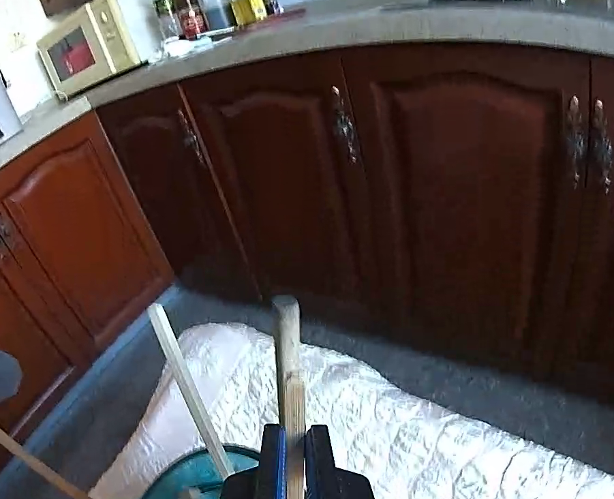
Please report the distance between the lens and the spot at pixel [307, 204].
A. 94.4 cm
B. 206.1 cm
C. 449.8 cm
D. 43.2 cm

A

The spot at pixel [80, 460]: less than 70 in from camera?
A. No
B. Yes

B

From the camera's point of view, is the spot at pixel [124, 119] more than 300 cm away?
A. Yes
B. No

B

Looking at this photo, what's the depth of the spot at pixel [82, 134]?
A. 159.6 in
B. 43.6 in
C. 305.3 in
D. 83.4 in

B

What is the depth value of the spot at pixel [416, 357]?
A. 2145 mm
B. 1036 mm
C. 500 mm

B

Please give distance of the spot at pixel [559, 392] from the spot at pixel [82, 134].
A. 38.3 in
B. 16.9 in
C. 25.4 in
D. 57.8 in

D

